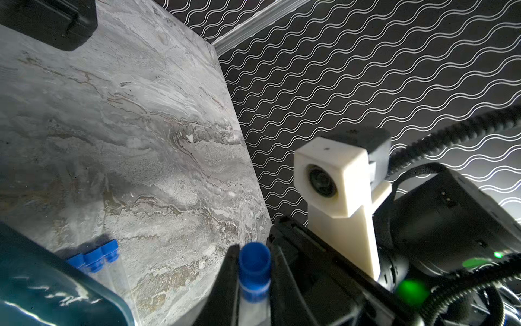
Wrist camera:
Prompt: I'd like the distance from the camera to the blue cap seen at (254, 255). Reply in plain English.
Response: The blue cap seen at (254, 255) sits 8 cm from the camera.

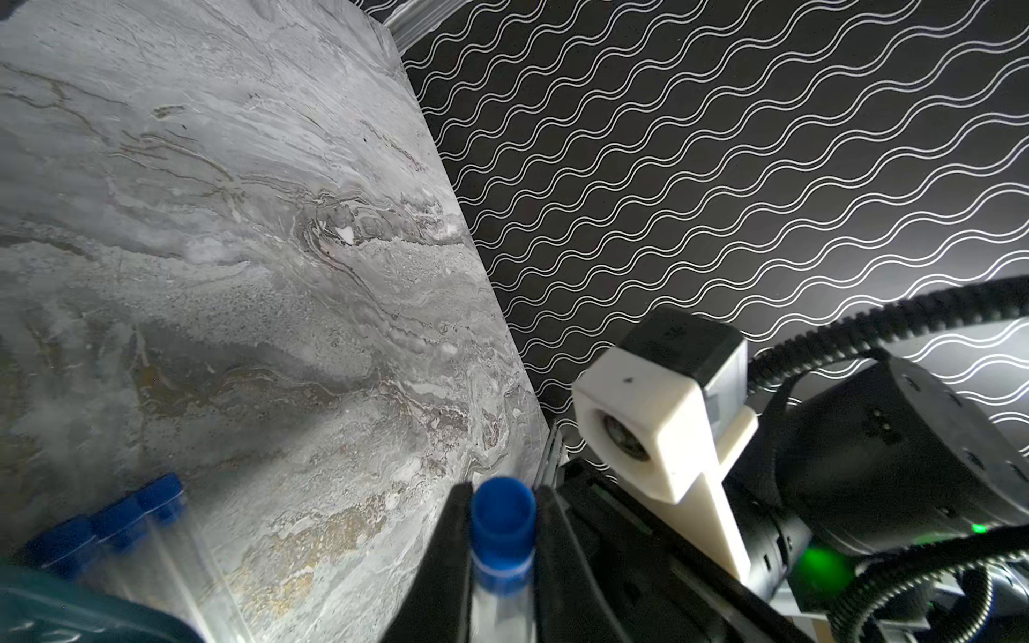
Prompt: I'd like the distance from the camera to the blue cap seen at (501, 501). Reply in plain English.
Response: The blue cap seen at (501, 501) sits 8 cm from the camera.

